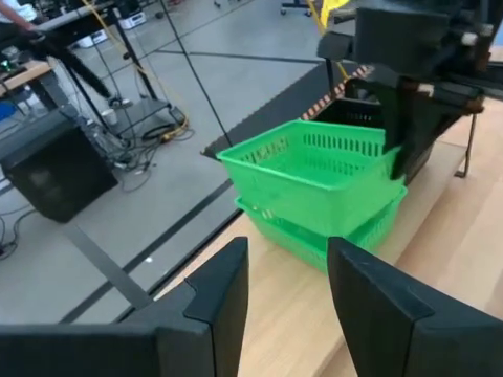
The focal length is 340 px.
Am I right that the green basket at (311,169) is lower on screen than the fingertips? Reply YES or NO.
NO.
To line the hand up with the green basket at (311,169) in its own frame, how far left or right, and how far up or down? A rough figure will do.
50 mm to the right; 60 mm down.
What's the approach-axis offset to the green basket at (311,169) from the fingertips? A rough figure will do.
301 mm.
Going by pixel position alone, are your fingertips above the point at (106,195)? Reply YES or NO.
NO.
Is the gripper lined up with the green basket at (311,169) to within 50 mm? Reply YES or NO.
NO.
